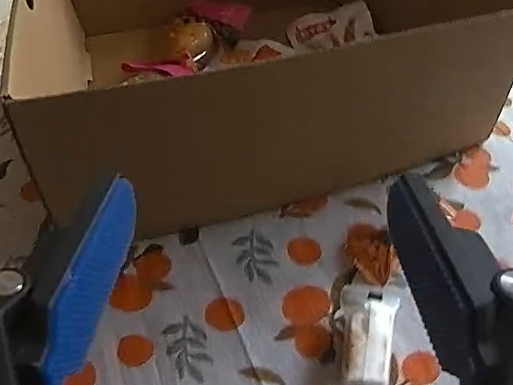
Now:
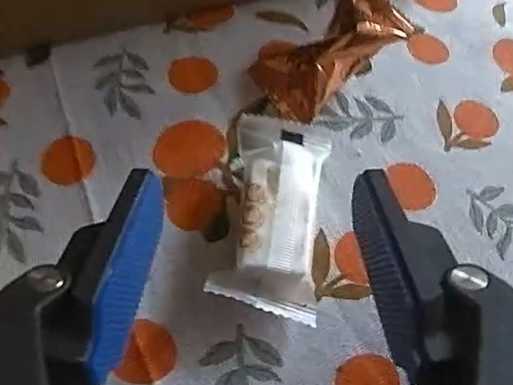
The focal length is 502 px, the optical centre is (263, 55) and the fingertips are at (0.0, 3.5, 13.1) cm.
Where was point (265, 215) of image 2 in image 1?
[361, 348]
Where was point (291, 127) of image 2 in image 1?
[374, 290]
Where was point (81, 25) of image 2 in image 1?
[218, 214]
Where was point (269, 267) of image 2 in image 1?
[364, 380]
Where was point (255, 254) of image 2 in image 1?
[355, 372]
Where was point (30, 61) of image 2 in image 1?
[183, 240]
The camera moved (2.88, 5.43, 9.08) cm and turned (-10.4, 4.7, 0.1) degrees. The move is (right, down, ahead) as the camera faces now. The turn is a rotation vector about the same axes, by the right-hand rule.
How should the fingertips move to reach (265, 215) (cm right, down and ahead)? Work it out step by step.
Same point in image 1: (361, 348)
Lens distortion: too large to triangulate
Depth ~ 14.4 cm
Right of the camera ~ 0.1 cm
Down from the camera ~ 4.8 cm
Offset = (right, down, depth) - fingertips = (0.1, 4.8, 14.4) - (0.0, 3.5, 13.1) = (0.1, 1.3, 1.3) cm
Is that point where the fingertips would close? maybe
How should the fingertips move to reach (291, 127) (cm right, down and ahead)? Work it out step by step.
Same point in image 1: (374, 290)
Lens distortion: too large to triangulate
Depth ~ 17.6 cm
Right of the camera = (x - centre x) * depth / focal length = (291 - 263) * 17.6 / 502 = 1.0 cm
Down from the camera = (y - centre y) * depth / focal length = (127 - 55) * 17.6 / 502 = 2.5 cm
Offset = (right, down, depth) - fingertips = (1.0, 2.5, 17.6) - (0.0, 3.5, 13.1) = (1.0, -1.0, 4.5) cm
Is that point where the fingertips would close? no
